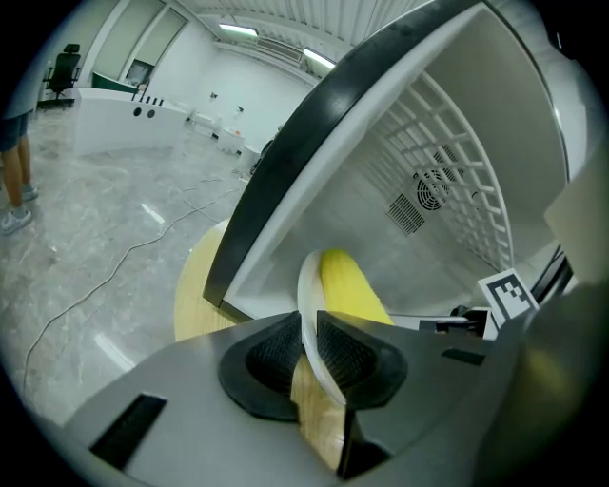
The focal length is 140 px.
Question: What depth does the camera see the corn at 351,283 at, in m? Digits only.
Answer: 0.139

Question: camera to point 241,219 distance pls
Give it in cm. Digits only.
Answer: 8.4

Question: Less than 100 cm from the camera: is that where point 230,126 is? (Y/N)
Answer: N

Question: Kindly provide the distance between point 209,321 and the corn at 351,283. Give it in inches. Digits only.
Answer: 6.5

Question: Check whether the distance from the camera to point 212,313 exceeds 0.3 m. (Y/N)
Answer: N

